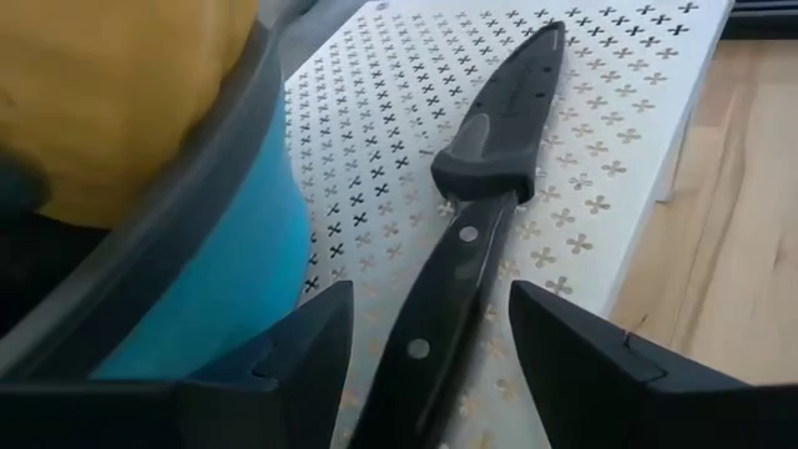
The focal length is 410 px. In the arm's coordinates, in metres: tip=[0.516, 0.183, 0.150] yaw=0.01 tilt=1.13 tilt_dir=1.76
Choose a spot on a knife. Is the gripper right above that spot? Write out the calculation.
Knife: at (483, 167)
Spot straight below the gripper: (438, 299)
Error right in the picture ~ 0.019 m
Error up in the picture ~ 0.034 m
Picture right, in the arm's axes = (cos(yaw), sin(yaw)) = (cos(0.01), sin(0.01)) = (1.000, 0.010)
Picture up, in the arm's axes = (-sin(yaw), cos(yaw)) = (-0.010, 1.000)
Move = error right * picture right + error up * picture up = 0.019 * (1.000, 0.010) + 0.034 * (-0.010, 1.000) = (0.019, 0.034) m
Goal = tip + move = (0.516, 0.183) + (0.019, 0.034) = (0.535, 0.217) m
Distance to move = sqrt(0.019**2 + 0.034**2) = 0.039 m
Lined up (within 0.02 m)? 0.039 >= 0.02, so no
